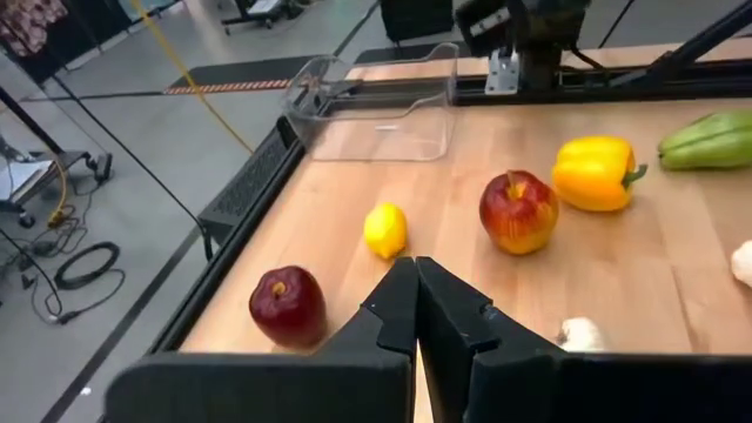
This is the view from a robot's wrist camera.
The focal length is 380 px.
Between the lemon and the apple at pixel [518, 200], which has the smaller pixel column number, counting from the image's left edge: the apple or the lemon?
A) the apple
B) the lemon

B

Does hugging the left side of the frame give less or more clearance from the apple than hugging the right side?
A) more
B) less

A

